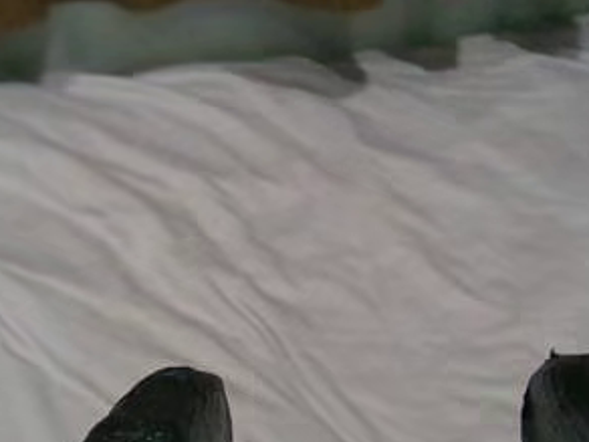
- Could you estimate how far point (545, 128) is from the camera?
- 82.6 cm.
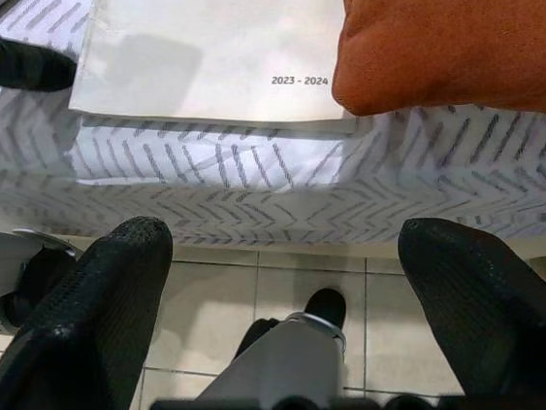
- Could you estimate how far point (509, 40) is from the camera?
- 15.1 cm.
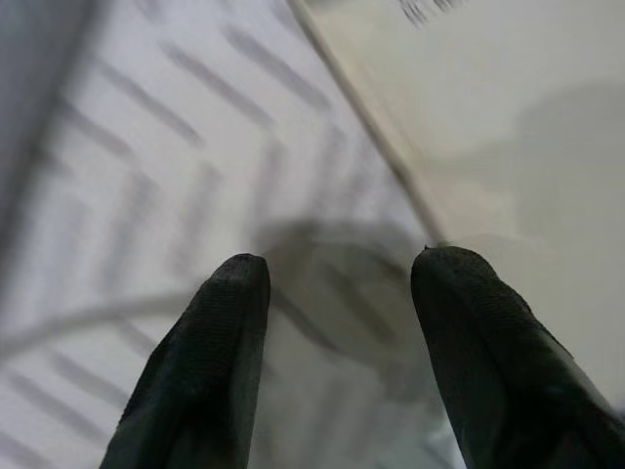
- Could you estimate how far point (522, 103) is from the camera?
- 11.1 cm.
